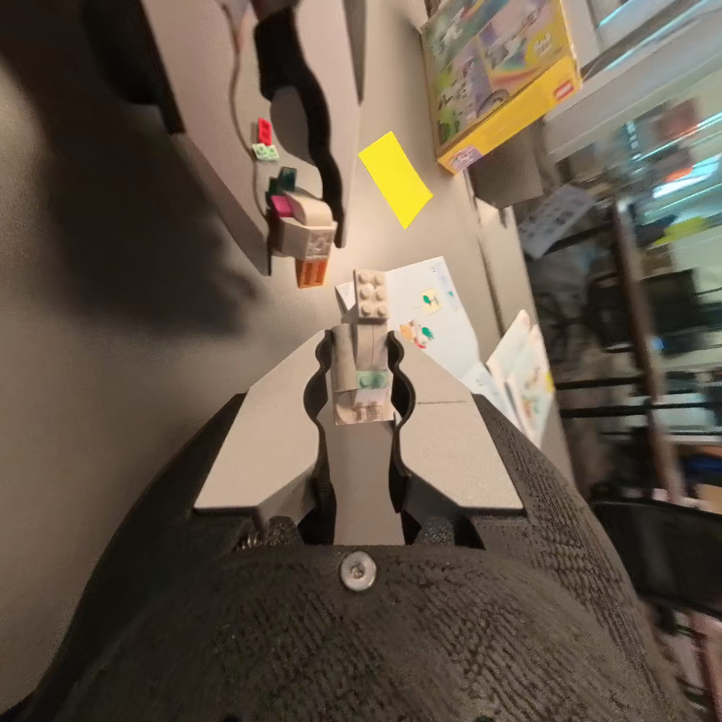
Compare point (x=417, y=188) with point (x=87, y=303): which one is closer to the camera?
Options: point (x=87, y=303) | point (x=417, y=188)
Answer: point (x=87, y=303)
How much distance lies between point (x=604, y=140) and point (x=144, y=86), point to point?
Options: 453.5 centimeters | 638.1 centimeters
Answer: 638.1 centimeters
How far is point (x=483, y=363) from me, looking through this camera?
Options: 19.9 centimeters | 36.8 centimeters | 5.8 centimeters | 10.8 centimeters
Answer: 36.8 centimeters
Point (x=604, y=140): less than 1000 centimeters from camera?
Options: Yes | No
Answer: Yes
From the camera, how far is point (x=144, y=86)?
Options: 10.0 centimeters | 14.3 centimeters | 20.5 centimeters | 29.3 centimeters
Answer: 10.0 centimeters
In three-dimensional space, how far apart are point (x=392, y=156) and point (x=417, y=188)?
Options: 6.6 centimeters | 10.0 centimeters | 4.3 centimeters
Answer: 4.3 centimeters
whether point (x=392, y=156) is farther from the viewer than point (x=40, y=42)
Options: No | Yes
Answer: Yes
